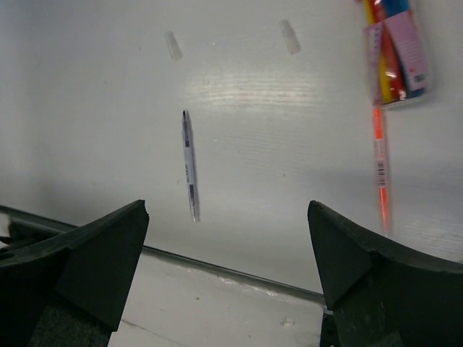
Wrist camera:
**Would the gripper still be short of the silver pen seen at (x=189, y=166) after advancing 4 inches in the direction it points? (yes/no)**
yes

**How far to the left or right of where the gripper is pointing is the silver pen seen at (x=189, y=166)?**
6 centimeters to the left

